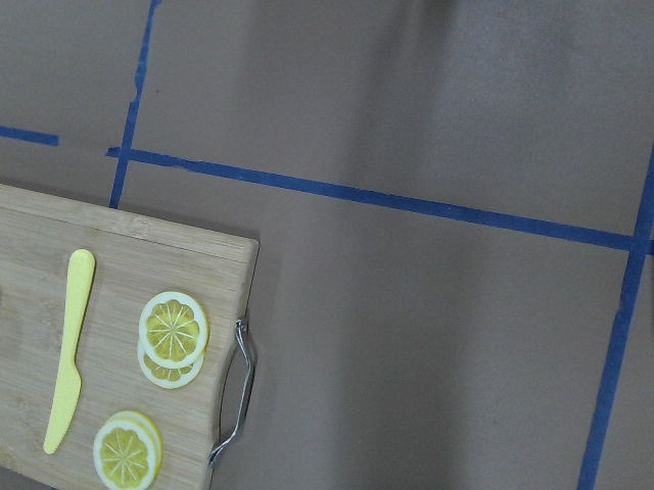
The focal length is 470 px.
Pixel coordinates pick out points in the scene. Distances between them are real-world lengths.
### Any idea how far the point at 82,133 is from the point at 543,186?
38.4 cm.

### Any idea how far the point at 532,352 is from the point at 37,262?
40.4 cm.

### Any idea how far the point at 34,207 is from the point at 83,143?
7.0 cm.

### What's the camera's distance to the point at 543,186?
32.4 cm.

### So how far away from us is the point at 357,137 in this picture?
35.8 cm.

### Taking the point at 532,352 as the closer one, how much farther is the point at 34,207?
8.9 cm.

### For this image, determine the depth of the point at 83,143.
42.0 cm.

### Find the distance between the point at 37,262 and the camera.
40.7 cm.

